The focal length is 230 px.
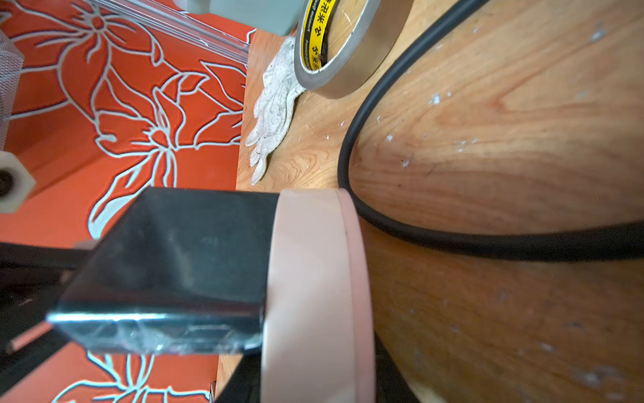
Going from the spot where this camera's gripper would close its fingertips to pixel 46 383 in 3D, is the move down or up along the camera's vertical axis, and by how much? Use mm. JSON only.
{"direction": "down", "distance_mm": 242}

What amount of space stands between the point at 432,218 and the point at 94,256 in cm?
12.6

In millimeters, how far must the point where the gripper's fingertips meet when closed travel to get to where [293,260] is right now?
40

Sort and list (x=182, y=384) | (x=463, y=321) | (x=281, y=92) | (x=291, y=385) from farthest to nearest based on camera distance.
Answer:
1. (x=182, y=384)
2. (x=281, y=92)
3. (x=463, y=321)
4. (x=291, y=385)

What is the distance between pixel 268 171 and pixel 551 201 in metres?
0.27

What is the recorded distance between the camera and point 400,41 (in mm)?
122

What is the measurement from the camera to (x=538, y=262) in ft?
0.21

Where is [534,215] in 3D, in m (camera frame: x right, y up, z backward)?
(0.065, -0.005, -0.067)

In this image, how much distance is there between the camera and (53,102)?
0.41 metres

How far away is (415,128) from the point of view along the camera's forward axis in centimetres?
10.8

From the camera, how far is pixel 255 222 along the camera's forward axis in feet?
0.30

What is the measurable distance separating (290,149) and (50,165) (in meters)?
0.47

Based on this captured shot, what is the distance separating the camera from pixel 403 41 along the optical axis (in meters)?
0.12

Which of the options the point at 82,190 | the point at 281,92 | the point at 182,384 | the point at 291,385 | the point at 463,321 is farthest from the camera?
the point at 182,384

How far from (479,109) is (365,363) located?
9.0 centimetres

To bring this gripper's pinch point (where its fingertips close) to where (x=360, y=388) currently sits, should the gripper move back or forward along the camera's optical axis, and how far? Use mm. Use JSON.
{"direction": "back", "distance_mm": 36}

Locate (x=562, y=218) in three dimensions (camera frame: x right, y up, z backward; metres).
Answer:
(0.068, -0.006, -0.062)

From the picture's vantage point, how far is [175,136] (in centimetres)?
50.1

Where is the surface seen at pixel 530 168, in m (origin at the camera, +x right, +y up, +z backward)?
(0.066, 0.008, -0.069)

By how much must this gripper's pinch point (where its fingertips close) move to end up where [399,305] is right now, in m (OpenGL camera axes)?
(0.038, 0.004, -0.009)

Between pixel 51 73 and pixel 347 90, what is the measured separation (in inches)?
22.80

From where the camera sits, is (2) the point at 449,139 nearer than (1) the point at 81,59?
Yes

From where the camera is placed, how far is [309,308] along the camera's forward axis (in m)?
0.07

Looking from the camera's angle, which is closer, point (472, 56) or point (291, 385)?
point (291, 385)

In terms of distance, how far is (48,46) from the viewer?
408mm

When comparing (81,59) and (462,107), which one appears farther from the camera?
(81,59)

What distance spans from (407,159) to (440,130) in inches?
0.72
